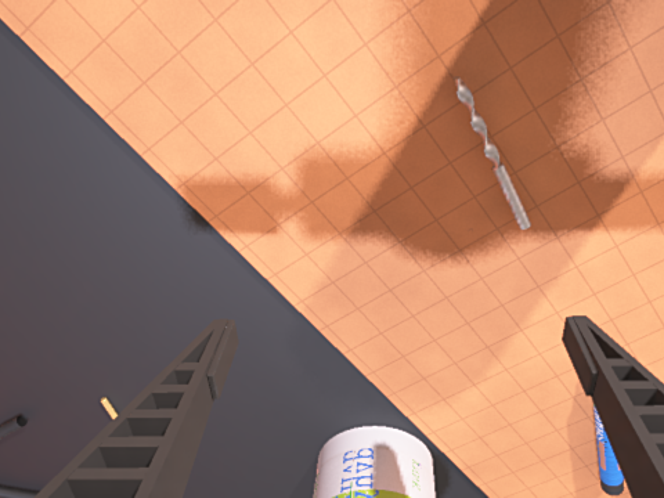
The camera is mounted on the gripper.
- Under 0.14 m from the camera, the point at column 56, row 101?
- No
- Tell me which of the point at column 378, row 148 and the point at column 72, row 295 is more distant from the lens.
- The point at column 72, row 295
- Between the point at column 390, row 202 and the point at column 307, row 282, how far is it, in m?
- About 0.057 m
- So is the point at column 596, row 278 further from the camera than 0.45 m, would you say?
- No
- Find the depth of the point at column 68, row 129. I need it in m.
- About 0.234 m
